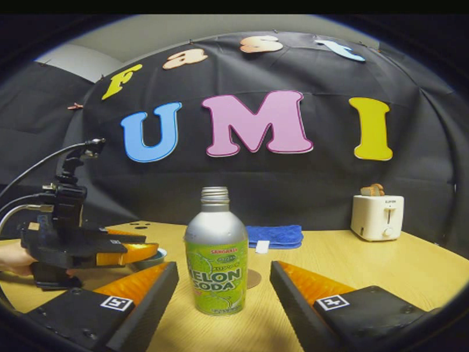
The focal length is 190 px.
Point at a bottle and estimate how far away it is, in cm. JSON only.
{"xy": [216, 241], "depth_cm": 16.7}
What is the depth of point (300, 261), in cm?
34.2
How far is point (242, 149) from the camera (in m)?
0.609
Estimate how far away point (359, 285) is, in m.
0.205
